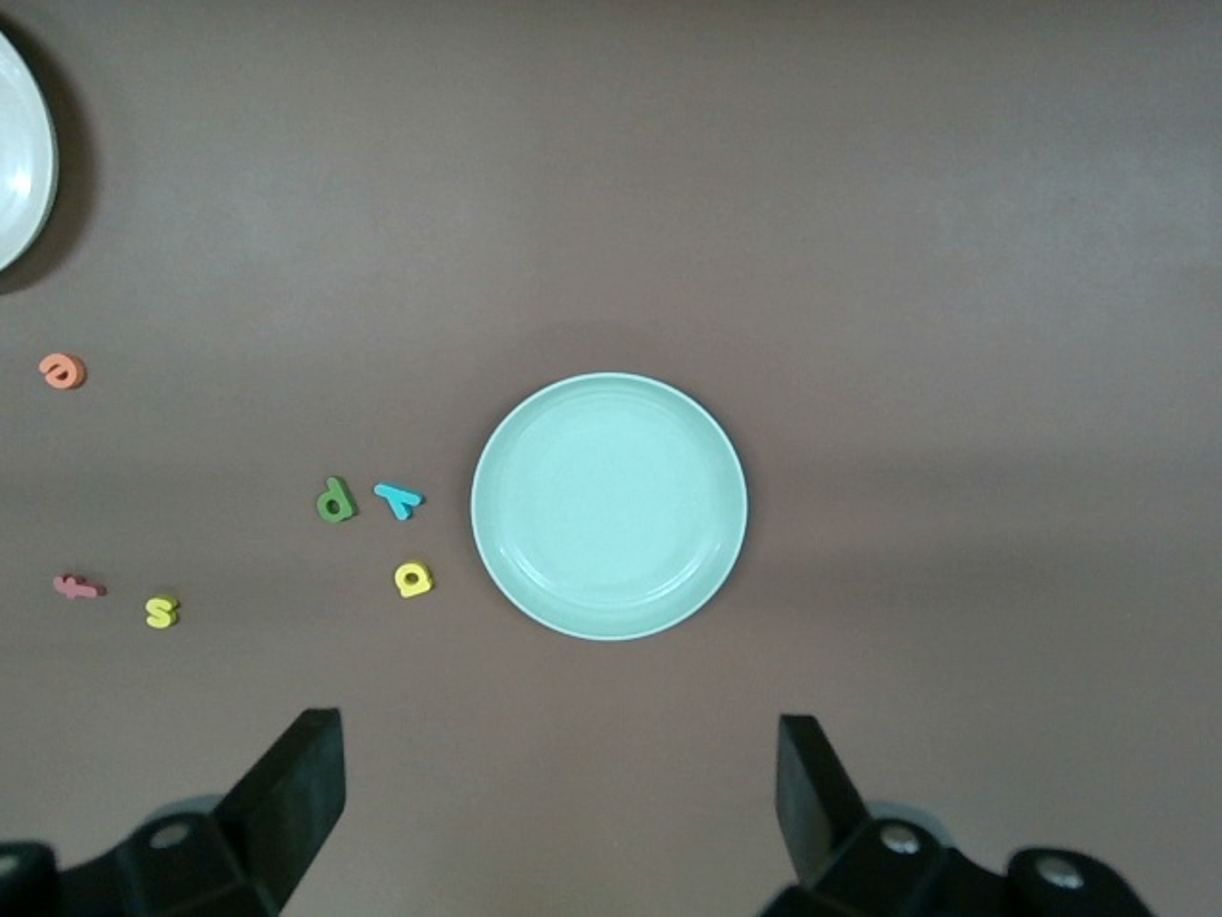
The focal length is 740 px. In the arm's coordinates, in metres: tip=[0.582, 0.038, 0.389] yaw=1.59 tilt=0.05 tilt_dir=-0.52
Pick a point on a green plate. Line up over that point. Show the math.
Green plate: at (610, 503)
Spot straight below the gripper: (609, 458)
Offset right in the picture: about -0.001 m
Offset up in the picture: about -0.035 m
Picture right, in the arm's axes = (cos(yaw), sin(yaw)) = (cos(1.59), sin(1.59)) = (-0.019, 1.000)
Picture up, in the arm's axes = (-sin(yaw), cos(yaw)) = (-1.000, -0.019)
Move = offset right * picture right + offset up * picture up = -0.001 * (-0.019, 1.000) + (-0.035) * (-1.000, -0.019) = (0.035, 0.000) m
Target = tip + move = (0.582, 0.038) + (0.035, 0.000) = (0.617, 0.038) m
Length of the move = sqrt(0.035^2 + 0.000^2) = 0.035 m
Lined up to begin with (within 0.02 m)? 0.035 >= 0.02, so no
